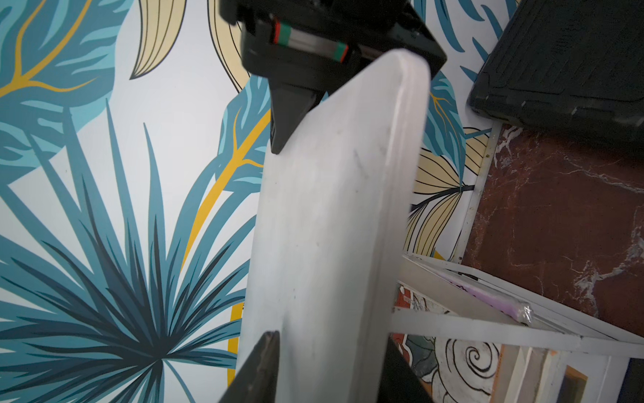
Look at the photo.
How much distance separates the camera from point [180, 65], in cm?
32.3
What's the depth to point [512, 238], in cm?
38.8
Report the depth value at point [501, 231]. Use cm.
40.6
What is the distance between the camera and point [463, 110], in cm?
46.7
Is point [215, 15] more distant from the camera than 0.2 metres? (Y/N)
Y
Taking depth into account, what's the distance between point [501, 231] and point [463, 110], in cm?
22.1
